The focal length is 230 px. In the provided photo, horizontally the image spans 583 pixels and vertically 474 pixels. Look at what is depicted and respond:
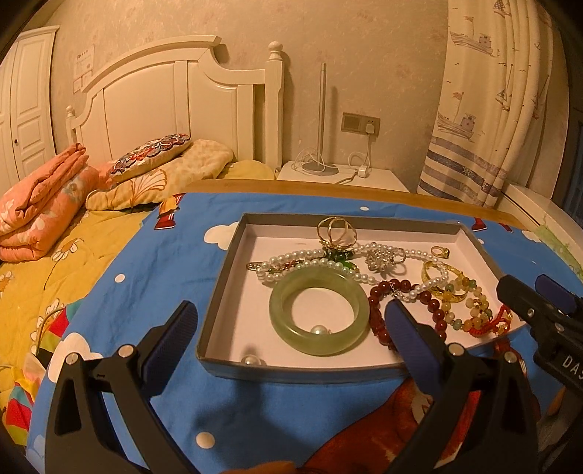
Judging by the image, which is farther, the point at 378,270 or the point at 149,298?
the point at 378,270

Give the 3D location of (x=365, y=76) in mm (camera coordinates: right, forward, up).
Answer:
(320, 773, 696)

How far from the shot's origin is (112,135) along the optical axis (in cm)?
93.8

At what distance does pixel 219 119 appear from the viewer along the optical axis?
903 millimetres

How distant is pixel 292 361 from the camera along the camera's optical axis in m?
0.143

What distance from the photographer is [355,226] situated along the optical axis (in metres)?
0.255

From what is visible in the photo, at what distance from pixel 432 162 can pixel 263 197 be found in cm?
69.6

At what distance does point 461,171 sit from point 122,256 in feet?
3.061

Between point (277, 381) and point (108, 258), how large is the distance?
1.839 feet

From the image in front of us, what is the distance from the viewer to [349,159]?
0.999m

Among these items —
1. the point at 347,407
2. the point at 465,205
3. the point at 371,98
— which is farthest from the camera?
the point at 371,98

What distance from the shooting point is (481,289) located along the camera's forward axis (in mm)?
177

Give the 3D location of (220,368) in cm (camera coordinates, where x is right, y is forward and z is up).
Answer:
(-4.4, 11.8, -8.1)

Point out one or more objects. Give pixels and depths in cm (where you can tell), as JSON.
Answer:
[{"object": "tray", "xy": [218, 310], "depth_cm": 15.6}, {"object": "dark red bead bracelet", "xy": [402, 287]}, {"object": "pearl strand", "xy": [302, 256]}, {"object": "loose pearl", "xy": [252, 360]}, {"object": "jade bangle", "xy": [319, 316]}]

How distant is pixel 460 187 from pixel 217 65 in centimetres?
110.1

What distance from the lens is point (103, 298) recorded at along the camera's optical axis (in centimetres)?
16.2

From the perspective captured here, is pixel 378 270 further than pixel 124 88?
No

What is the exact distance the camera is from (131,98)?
82.1 centimetres
